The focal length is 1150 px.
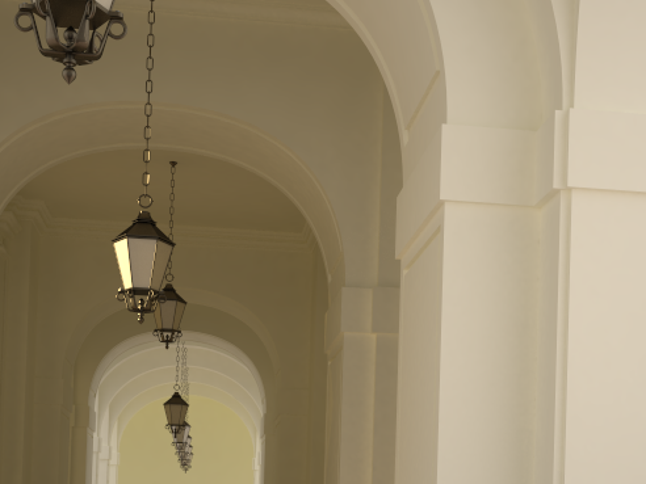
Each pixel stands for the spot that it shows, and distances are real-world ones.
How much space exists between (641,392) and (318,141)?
5.82 meters

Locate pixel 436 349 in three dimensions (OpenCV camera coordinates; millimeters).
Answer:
(643, 601, 6535)

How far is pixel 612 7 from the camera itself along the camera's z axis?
6457 mm

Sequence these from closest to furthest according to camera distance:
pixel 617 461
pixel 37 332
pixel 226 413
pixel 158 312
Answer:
pixel 617 461
pixel 158 312
pixel 37 332
pixel 226 413

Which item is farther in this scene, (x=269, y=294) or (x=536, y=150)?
(x=269, y=294)

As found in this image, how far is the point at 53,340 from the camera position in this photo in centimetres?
1904

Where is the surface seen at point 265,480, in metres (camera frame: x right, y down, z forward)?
(-1.19, 4.84, 23.25)

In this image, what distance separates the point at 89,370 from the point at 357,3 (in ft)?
55.0

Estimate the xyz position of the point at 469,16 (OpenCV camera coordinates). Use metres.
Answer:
(0.82, -1.23, 6.85)

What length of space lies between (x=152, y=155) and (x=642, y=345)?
10779 mm

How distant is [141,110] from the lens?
11482 millimetres

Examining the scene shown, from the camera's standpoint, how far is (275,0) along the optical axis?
1142 cm

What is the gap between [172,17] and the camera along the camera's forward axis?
11.5 meters

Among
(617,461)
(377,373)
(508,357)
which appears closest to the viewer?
(617,461)

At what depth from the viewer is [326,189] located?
11.2 meters

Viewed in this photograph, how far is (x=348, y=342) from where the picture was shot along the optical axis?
10910 millimetres

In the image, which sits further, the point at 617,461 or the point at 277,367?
the point at 277,367

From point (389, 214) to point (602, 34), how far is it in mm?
4843

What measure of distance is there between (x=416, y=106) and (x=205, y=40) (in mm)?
4370

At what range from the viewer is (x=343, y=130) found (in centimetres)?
1138

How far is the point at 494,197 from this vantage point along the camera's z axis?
658 centimetres

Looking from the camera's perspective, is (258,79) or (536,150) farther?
(258,79)

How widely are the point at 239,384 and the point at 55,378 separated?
46.9 ft
